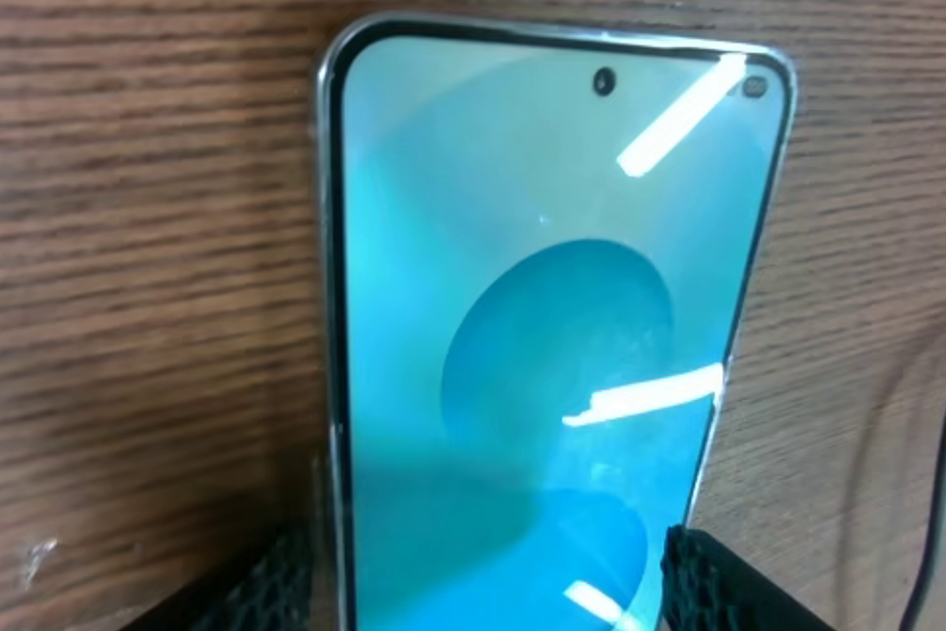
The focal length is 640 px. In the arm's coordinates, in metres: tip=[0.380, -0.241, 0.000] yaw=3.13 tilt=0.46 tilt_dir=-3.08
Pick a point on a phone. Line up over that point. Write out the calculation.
Phone: pixel (549, 155)
Spot straight below the gripper: (465, 520)
Offset right in the image ≈ 0.012 m
Offset up in the image ≈ 0.057 m
Image right, in the arm's axes = (cos(yaw), sin(yaw)) = (cos(3.13), sin(3.13)) = (-1.000, 0.012)
Image up, in the arm's axes = (-sin(yaw), cos(yaw)) = (-0.012, -1.000)
Move = offset right × image right + offset up × image up = 0.012 × (-1.000, 0.012) + 0.057 × (-0.012, -1.000) = (-0.013, -0.057) m
New position = tip + move = (0.380, -0.241) + (-0.013, -0.057) = (0.367, -0.298) m
Length of the move = √((-0.013)² + (-0.057)²) = 0.058 m
Lined up before the move (within 0.02 m)? 0.058 ≥ 0.02, so no
